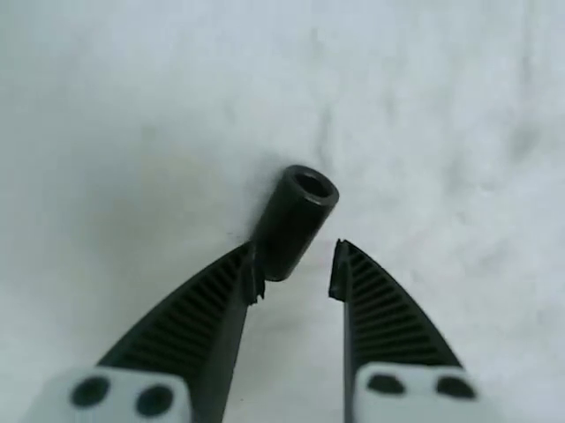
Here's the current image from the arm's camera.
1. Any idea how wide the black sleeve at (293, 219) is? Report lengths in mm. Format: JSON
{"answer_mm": 18}
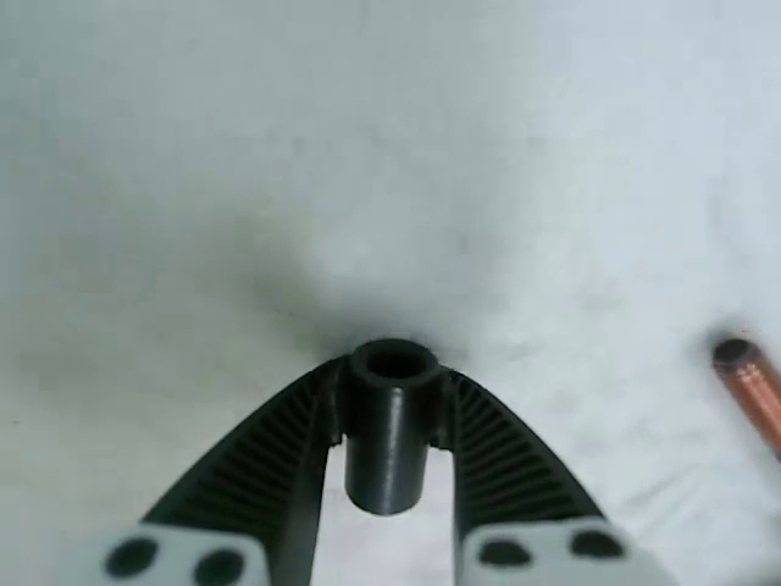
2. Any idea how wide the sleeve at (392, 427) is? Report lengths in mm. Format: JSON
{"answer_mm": 21}
